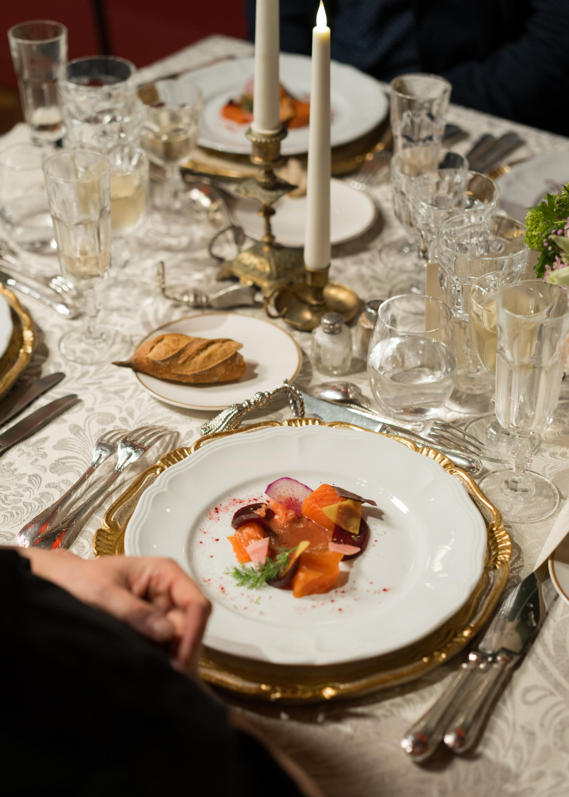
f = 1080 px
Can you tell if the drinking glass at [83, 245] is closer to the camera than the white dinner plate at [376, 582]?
no
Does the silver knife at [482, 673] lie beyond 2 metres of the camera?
no
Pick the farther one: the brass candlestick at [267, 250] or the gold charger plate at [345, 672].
brass candlestick
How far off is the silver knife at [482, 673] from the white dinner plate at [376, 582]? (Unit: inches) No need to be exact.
4
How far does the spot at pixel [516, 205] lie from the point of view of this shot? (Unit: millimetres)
1260
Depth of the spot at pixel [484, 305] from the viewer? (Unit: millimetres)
928
